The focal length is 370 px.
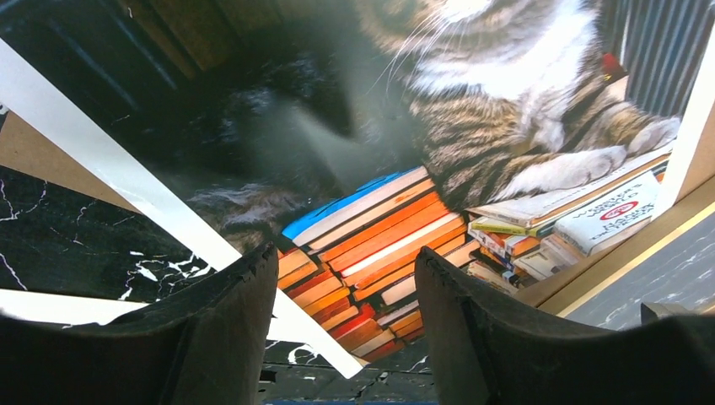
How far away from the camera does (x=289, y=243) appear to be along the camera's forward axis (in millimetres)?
204

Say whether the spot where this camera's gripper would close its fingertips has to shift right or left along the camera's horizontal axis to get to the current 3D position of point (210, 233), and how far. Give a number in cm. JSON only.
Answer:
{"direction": "left", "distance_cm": 6.9}

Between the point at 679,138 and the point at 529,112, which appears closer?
the point at 529,112

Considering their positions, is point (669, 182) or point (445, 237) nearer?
point (445, 237)

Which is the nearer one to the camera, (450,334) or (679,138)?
(450,334)

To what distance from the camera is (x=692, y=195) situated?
0.908ft

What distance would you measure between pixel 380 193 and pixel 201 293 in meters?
0.121

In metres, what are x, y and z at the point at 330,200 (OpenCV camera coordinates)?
(-0.010, -0.003, 0.190)

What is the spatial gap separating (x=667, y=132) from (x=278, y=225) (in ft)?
0.793

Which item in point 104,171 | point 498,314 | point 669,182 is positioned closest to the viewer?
point 498,314

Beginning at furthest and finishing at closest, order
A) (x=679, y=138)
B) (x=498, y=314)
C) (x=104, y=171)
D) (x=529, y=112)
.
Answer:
(x=679, y=138) > (x=529, y=112) > (x=104, y=171) > (x=498, y=314)

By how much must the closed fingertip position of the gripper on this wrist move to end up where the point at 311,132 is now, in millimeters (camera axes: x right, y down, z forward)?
(-15, -50, 12)

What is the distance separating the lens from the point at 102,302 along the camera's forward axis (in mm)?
200

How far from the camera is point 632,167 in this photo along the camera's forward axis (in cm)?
23.6

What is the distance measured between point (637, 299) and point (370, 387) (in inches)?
12.27

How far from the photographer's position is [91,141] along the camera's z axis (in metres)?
0.140

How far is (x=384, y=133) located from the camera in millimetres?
171

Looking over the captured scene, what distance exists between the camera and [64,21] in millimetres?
114

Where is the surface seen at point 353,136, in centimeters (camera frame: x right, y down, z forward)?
(0.1, -3.2, 16.8)

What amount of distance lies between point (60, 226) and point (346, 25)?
15.3cm

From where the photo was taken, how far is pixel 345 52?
0.465 feet

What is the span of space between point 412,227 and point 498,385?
15.7 cm

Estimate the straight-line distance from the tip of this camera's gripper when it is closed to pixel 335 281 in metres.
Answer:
0.093

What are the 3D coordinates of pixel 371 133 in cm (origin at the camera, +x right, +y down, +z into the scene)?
(1.0, -3.4, 16.9)

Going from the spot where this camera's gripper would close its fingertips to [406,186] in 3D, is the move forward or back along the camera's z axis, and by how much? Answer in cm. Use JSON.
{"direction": "forward", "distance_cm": 4.8}

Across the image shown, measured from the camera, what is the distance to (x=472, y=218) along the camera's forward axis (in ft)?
0.749

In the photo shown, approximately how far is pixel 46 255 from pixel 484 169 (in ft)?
0.736
